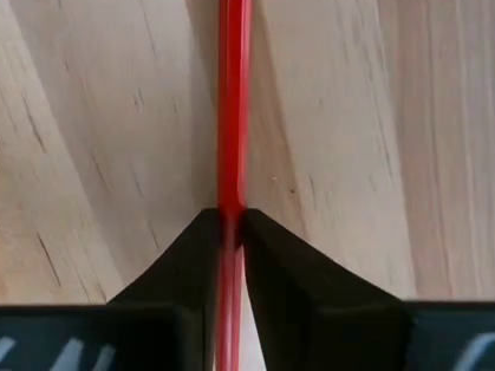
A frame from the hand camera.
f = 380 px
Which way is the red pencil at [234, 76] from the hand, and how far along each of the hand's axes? To touch the red pencil at [234, 76], the robot must shift its gripper 1 mm to the left, 41 mm up and 1 mm forward.
